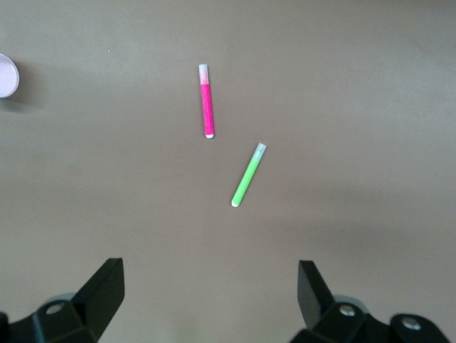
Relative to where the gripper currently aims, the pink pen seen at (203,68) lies 39 mm left and 180 mm up.
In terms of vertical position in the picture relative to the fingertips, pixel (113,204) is further up.
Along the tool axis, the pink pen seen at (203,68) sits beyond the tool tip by 392 mm.
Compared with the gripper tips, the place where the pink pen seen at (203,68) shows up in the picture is higher.
